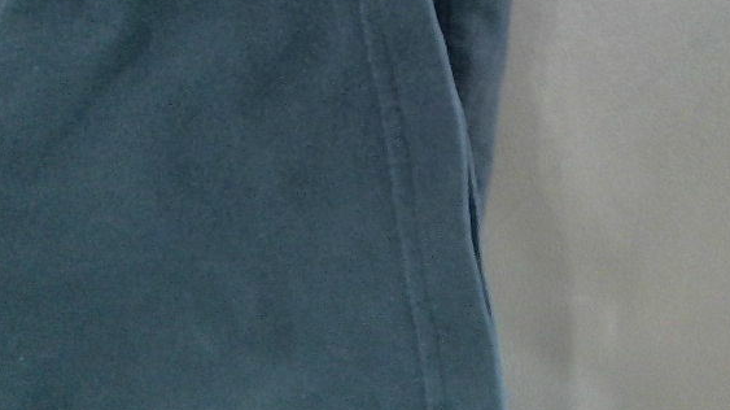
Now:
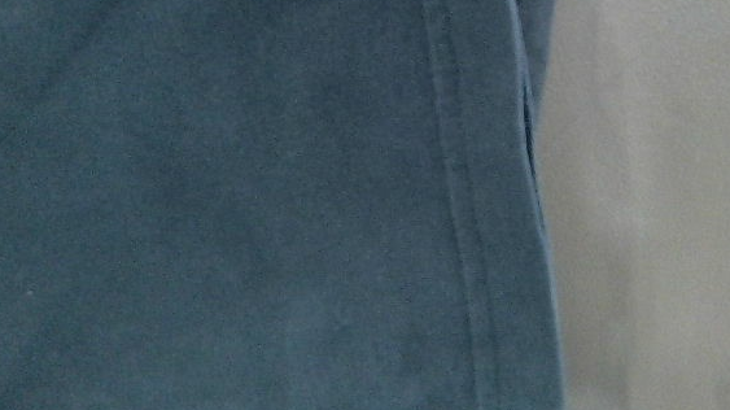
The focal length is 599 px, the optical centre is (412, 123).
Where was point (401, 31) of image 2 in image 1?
[360, 127]
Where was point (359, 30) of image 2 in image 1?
[323, 125]
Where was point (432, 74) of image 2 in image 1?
[388, 167]
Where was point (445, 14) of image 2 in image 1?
[399, 114]
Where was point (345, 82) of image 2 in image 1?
[311, 171]
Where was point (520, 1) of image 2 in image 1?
[466, 104]
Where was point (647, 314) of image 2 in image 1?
[587, 385]
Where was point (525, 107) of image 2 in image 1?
[471, 199]
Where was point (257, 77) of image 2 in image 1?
[231, 164]
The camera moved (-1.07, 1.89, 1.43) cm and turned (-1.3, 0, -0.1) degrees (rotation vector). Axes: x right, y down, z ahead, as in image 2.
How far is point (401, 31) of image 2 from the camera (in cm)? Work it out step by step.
In image 1: (360, 127)
Lens distortion: small
Corrected for the turn = (360, 127) rotated by (1.3, 0, 0.1) degrees = (360, 113)
Shift in y = 113 - 31 = 82 px
Pixels from centre = 113 - 123 = -10 px
Depth = (focal length * move down - pixels from centre * move ahead) / shift = (599 * 1.89 - (-10) * 1.43) / 82 = (1132.11 - (-14.3)) / 82 = 1146.41 / 82 = 14.0 cm
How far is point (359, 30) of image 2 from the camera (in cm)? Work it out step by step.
In image 1: (323, 125)
Lens distortion: small
Corrected for the turn = (323, 125) rotated by (1.3, 0, 0.1) degrees = (323, 111)
Shift in y = 111 - 30 = 81 px
Pixels from centre = 111 - 123 = -12 px
Depth = (focal length * move down - pixels from centre * move ahead) / shift = (599 * 1.89 - (-12) * 1.43) / 81 = (1132.11 - (-17.16)) / 81 = 1149.27 / 81 = 14.2 cm
